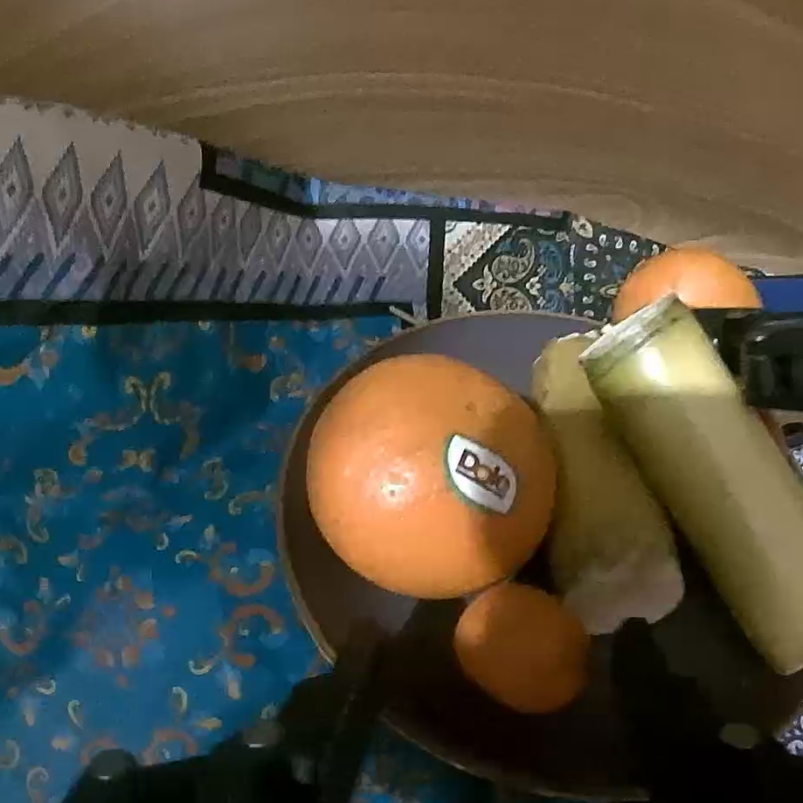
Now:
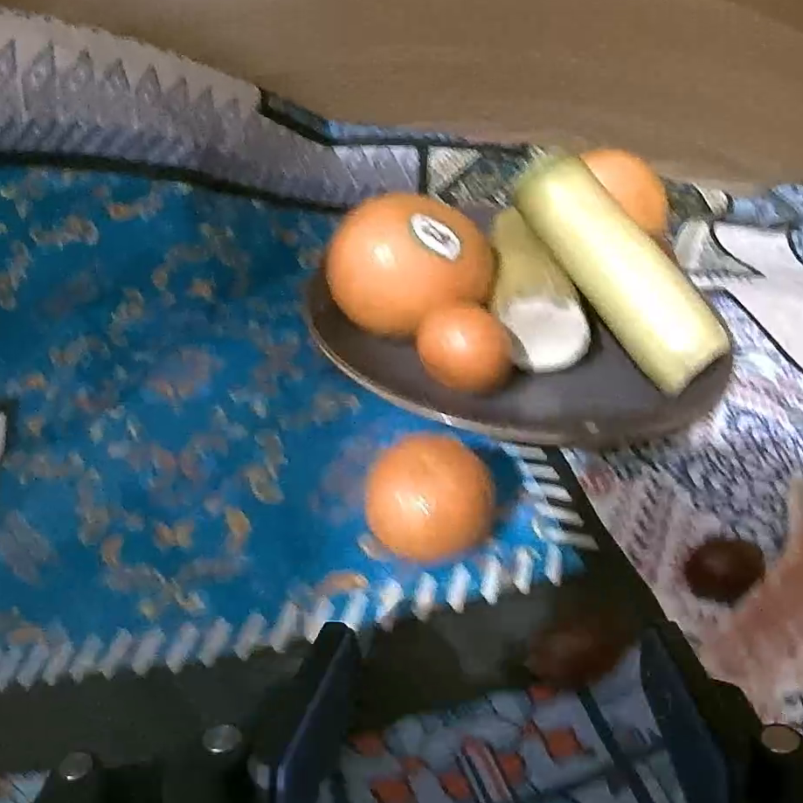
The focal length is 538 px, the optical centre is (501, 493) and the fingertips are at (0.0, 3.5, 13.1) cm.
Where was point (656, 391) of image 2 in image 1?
[762, 665]
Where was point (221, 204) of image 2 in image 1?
[150, 338]
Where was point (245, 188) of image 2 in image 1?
[186, 305]
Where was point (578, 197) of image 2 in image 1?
[694, 388]
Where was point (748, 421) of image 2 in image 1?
out of view
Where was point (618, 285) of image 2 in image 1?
[742, 538]
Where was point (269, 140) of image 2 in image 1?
[219, 225]
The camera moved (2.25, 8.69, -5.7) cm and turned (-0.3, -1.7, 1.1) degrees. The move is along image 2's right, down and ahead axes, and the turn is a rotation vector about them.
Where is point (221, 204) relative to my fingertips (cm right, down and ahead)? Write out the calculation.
Same point in image 1: (150, 338)
Lens distortion: too large to triangulate
Depth ≈ 19.7 cm
Right of the camera ≈ -13.0 cm
Down from the camera ≈ -13.4 cm
Offset = (right, down, depth) - fingertips = (-13.0, -13.4, 19.7) - (0.0, 3.5, 13.1) = (-13.0, -16.9, 6.6) cm
Would closing now pinch that exact spot? no
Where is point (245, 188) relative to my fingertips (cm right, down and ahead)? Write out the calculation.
Same point in image 1: (186, 305)
Lens distortion: too large to triangulate
Depth ≈ 20.8 cm
Right of the camera ≈ -12.4 cm
Down from the camera ≈ -14.8 cm
Offset = (right, down, depth) - fingertips = (-12.4, -14.8, 20.8) - (0.0, 3.5, 13.1) = (-12.4, -18.3, 7.7) cm
Would closing now pinch that exact spot? no
